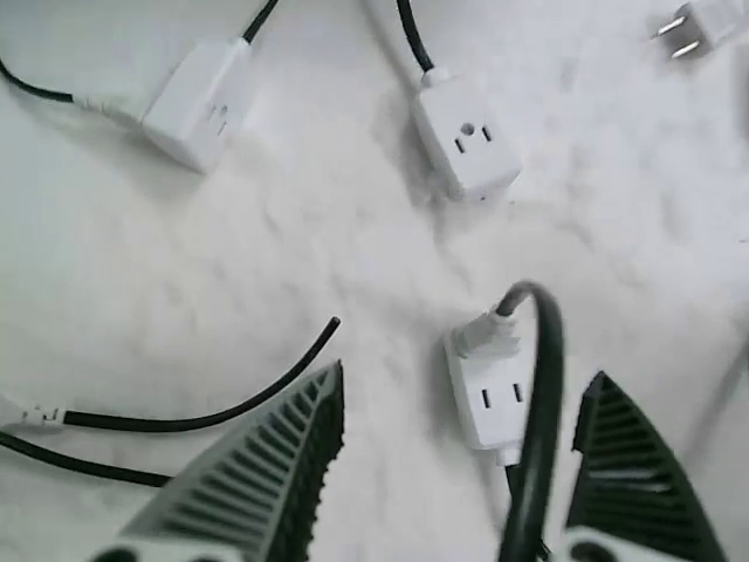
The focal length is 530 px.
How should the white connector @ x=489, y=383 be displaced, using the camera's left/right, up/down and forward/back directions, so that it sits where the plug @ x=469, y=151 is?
left: 0.007m; up: 0.092m; forward: 0.003m
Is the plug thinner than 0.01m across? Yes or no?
no
